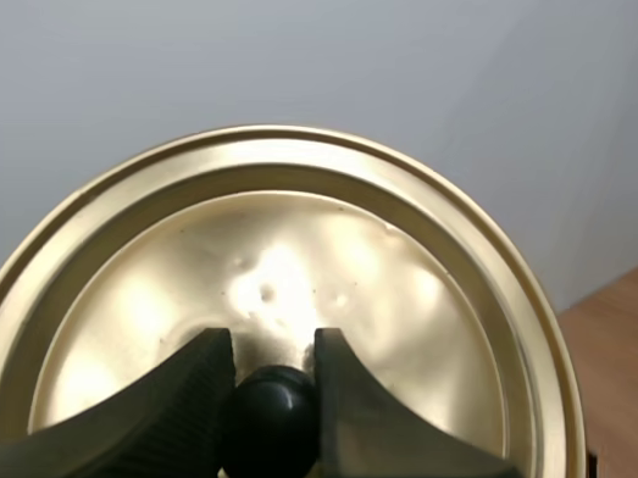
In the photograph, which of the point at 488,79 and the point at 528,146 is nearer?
the point at 488,79

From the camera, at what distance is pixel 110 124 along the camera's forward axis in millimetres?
354

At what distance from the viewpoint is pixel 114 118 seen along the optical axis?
1.158 feet

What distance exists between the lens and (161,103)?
14.31 inches

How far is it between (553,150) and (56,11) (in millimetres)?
534

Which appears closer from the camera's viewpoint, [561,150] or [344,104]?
[344,104]

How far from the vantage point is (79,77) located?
333mm

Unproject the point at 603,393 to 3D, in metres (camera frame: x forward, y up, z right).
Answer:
(0.570, -0.187, 0.345)

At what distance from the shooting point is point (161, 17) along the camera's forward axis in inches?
13.41

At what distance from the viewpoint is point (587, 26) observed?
0.524m

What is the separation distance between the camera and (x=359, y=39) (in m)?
0.414

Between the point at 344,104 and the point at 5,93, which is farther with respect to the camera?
the point at 344,104

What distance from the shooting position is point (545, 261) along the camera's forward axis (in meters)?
0.653

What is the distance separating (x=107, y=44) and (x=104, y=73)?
0.020m

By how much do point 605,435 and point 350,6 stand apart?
0.528 meters

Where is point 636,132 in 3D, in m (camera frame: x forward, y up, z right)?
(0.627, 0.145, 0.429)

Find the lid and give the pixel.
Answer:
[254,303]

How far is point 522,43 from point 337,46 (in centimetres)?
22.3
